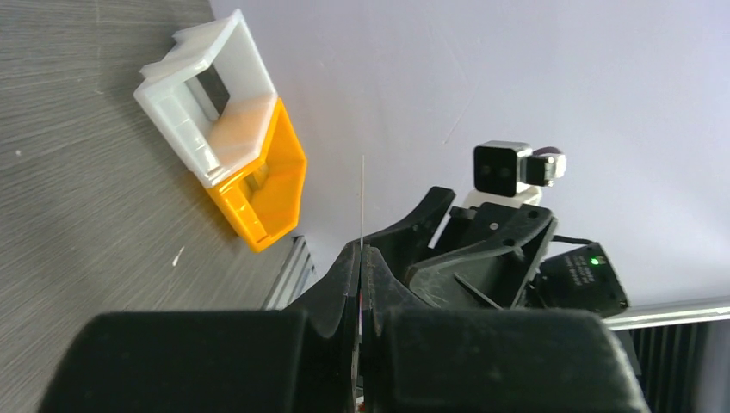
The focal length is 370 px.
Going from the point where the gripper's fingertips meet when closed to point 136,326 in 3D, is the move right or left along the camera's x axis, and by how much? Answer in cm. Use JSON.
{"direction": "left", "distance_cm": 1.7}

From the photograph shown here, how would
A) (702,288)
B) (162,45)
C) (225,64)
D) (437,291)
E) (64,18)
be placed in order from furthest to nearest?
(702,288) → (225,64) → (162,45) → (64,18) → (437,291)

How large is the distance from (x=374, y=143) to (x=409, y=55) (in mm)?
155

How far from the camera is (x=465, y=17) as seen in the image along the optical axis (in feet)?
1.848

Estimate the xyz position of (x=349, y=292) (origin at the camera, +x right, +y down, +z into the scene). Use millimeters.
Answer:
(-4, 21, 94)

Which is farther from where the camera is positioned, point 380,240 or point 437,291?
point 380,240

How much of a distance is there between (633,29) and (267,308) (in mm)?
685

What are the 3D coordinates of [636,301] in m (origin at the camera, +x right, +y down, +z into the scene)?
(0.559, 0.193, 0.757)

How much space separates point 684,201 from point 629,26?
33.4cm

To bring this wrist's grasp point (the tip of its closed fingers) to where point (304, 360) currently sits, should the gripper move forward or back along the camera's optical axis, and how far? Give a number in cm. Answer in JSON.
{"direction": "back", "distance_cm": 11.3}

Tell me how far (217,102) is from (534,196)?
39.1cm

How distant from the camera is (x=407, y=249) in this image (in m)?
0.276

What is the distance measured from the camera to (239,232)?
18.34 inches

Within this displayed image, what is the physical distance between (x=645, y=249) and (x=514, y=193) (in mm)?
589

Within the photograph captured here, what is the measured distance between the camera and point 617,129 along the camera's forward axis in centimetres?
61.5

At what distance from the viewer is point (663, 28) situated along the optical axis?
544mm

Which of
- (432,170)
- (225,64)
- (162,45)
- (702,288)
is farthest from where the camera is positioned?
(702,288)

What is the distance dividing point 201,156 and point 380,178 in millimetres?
363

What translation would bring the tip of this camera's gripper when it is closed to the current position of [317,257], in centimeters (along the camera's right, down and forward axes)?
(-9.6, 8.6, 62.8)

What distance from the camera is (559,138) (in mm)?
631

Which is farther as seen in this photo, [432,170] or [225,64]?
[432,170]

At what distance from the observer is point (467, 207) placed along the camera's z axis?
312 millimetres

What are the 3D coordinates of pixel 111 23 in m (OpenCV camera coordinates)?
(-0.239, -0.174, 0.347)

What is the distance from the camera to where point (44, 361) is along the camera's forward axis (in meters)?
0.239

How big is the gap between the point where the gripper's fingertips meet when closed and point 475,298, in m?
0.112

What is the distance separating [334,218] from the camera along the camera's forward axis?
73.5 centimetres

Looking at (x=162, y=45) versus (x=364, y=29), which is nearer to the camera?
(x=162, y=45)
